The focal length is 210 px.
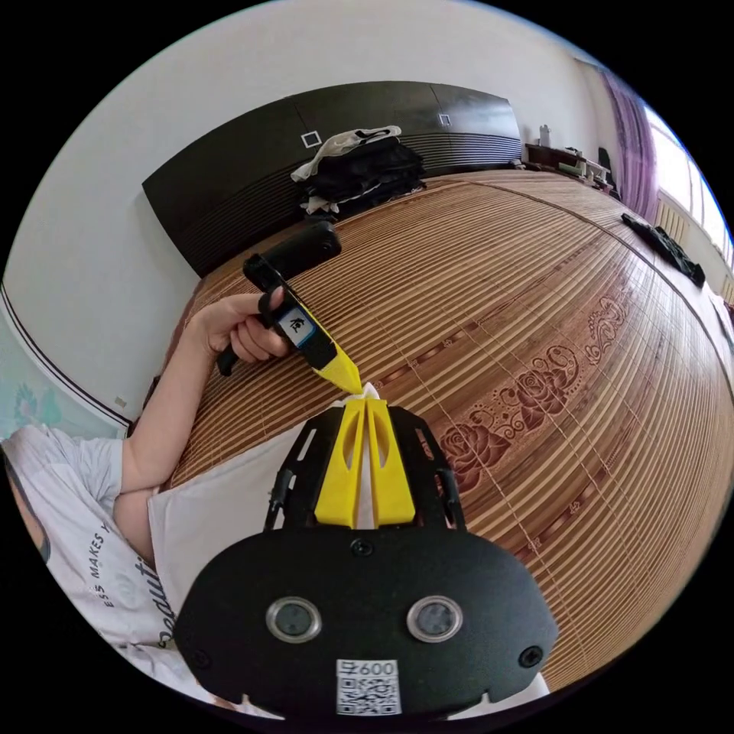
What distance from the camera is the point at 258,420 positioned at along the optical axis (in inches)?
10.69

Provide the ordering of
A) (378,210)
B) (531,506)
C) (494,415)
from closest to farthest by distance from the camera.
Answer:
(531,506) < (494,415) < (378,210)

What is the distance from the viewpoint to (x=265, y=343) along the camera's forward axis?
23.5 cm

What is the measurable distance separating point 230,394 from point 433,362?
31.8 cm

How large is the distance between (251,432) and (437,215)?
645 mm

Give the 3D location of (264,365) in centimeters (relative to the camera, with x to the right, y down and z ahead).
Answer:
(-16.5, -2.0, 32.1)

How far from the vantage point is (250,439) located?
0.259m

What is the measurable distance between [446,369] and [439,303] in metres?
0.112

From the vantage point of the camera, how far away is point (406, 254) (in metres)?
0.389

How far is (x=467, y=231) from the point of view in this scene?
15.17 inches

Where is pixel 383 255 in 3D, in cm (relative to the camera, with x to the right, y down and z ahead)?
(3.1, -25.4, 41.0)

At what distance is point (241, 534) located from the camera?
0.610 ft

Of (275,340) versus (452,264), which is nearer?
(275,340)

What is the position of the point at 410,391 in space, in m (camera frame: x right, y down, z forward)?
(0.045, 0.014, 0.232)

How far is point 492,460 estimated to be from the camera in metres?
0.168

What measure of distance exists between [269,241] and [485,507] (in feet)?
3.506

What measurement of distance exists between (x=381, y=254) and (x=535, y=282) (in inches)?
11.89

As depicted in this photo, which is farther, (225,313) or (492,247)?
(492,247)

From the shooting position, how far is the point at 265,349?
24.3 centimetres

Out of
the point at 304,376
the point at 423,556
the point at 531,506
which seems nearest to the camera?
the point at 423,556

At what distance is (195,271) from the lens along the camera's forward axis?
0.839 metres

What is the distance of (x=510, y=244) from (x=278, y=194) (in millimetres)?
1003

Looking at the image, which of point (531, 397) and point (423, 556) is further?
point (531, 397)
